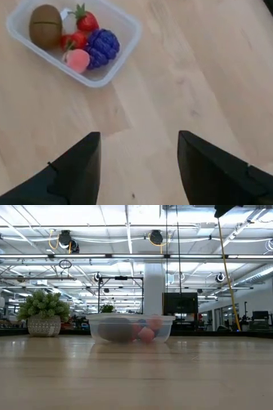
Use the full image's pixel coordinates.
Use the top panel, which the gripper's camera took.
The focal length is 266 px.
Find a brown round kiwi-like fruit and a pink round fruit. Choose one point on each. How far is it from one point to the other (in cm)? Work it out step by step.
Brown round kiwi-like fruit: pixel (45, 25), depth ≈ 37.6 cm
Pink round fruit: pixel (77, 59), depth ≈ 36.4 cm
Gap across the image ≈ 6.9 cm
Depth gap = 37.6 − 36.4 = 1.2 cm
Total distance = √(gap across the image² + depth gap²) = √(6.9² + 1.2²) = 7.0 cm
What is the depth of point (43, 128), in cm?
39.1
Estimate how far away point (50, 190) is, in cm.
6.0
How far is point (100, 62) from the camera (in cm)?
38.5
